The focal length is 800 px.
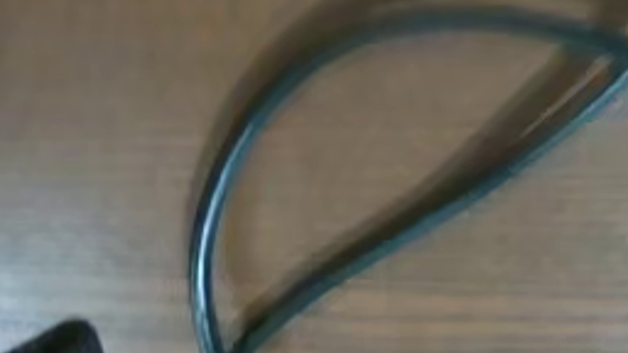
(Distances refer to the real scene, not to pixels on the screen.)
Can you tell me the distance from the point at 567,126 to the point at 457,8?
0.036m

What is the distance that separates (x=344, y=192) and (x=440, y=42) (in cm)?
4.5

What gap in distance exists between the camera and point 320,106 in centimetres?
19.1

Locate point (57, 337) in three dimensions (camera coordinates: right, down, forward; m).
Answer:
(-0.027, 0.017, 0.096)

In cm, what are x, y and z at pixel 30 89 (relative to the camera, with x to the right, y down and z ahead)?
(-7.1, -2.3, 21.9)

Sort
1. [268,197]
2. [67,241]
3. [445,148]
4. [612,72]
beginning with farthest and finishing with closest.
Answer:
1. [67,241]
2. [268,197]
3. [445,148]
4. [612,72]

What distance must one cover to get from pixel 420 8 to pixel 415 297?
0.237ft

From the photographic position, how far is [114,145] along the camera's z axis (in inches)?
8.49

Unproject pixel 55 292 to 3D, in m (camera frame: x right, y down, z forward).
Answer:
(-0.069, 0.031, 0.241)

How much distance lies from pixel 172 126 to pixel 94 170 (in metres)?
0.028

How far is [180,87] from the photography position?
0.202 metres

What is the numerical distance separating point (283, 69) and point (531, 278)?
0.077m

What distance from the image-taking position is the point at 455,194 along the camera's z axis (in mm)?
186

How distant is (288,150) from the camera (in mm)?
198

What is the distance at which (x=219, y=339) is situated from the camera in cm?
22.5

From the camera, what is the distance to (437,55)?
0.175 m

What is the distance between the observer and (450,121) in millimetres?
180

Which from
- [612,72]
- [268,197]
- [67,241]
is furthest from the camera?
[67,241]

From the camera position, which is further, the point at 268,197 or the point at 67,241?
the point at 67,241

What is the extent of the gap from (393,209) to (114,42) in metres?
0.080

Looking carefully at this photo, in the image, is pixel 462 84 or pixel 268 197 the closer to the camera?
pixel 462 84

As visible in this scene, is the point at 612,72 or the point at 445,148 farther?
the point at 445,148

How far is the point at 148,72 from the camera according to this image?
20.4 cm
